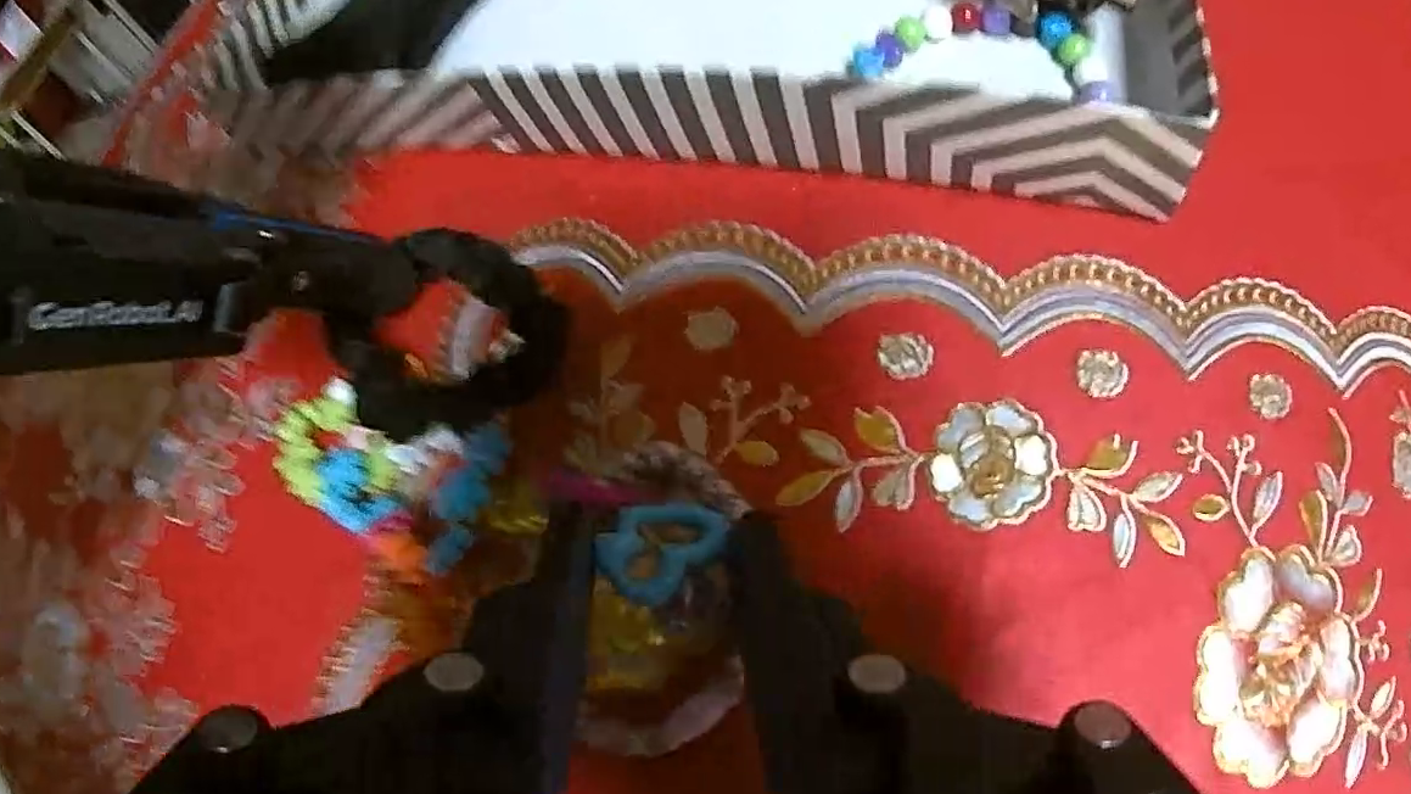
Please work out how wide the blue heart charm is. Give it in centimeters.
Just about 1.9 centimetres.
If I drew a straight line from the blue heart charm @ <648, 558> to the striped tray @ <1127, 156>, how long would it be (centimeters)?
12.9 centimetres
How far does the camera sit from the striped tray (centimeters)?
13.4 centimetres from the camera.
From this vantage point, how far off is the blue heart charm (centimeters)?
Around 11.9 centimetres.
